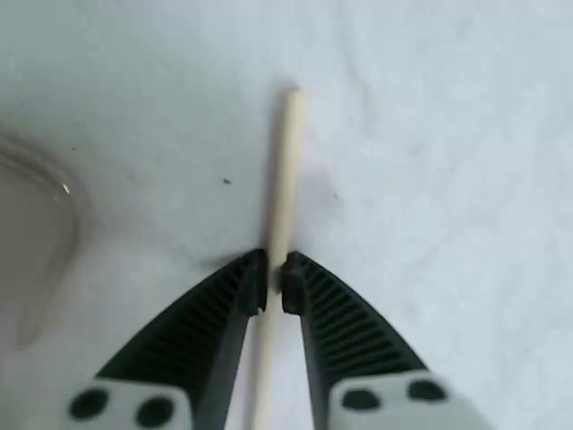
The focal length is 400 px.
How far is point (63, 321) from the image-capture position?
0.476 feet

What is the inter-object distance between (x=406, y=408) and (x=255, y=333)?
0.088 meters

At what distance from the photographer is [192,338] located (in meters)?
0.097

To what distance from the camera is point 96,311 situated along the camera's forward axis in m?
0.144

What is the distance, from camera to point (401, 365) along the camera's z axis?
0.294ft

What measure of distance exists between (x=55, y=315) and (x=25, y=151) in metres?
0.059

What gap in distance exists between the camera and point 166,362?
9.0 cm

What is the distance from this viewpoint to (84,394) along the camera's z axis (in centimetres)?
7.7

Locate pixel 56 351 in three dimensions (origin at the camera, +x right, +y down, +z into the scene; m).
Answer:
(-0.089, 0.051, 0.151)

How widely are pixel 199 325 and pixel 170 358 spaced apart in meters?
0.011

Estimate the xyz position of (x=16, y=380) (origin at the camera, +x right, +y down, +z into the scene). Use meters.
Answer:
(-0.107, 0.063, 0.154)

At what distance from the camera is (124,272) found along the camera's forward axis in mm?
138

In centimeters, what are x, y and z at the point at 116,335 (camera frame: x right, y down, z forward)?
(-6.5, 4.4, 14.8)

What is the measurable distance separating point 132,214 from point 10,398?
3.82 inches

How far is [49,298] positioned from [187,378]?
0.085m

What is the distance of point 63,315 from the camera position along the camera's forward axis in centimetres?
14.4

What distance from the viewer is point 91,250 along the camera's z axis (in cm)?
13.5

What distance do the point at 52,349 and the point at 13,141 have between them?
7.8 centimetres
